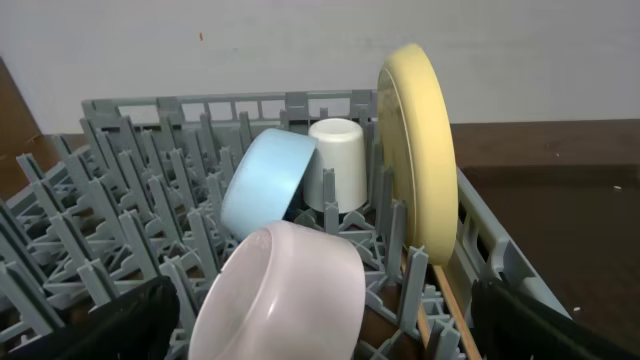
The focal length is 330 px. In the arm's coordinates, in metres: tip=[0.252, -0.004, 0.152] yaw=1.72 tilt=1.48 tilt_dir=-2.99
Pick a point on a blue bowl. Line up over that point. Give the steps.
Blue bowl: pixel (267, 176)
Going straight down, the gripper lands: below the image
Offset right in the image ≈ -0.043 m
Offset up in the image ≈ 0.155 m
Image right, in the arm's axes = (cos(yaw), sin(yaw)) = (cos(1.72), sin(1.72)) = (-0.149, 0.989)
Image up, in the arm's axes = (-sin(yaw), cos(yaw)) = (-0.989, -0.149)
Move = offset right * image right + offset up * image up = -0.043 * (-0.149, 0.989) + 0.155 * (-0.989, -0.149) = (-0.147, -0.066) m
Target = tip + move = (0.252, -0.004) + (-0.147, -0.066) = (0.105, -0.070) m
Length of the move = sqrt((-0.147)^2 + (-0.066)^2) = 0.161 m
Lined up before the move (within 0.02 m)? 0.161 >= 0.02, so no
